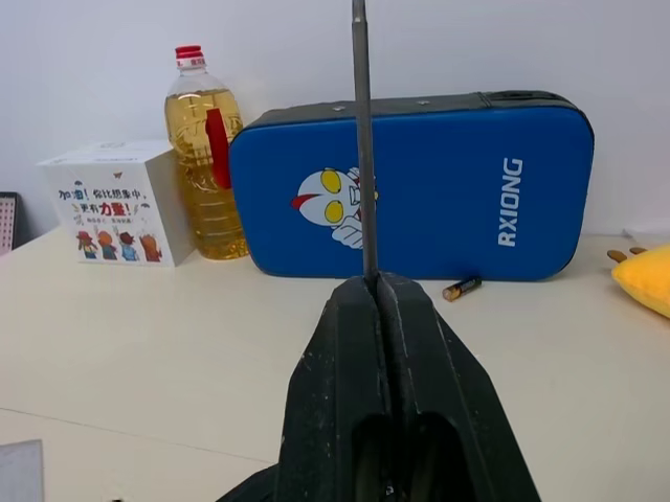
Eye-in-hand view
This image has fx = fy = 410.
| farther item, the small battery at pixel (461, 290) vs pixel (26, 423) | The small battery at pixel (461, 290). |
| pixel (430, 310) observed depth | 3 inches. |
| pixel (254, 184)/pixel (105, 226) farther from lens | Pixel (105, 226). |
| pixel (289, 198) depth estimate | 18 inches. |
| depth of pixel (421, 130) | 15 inches. |
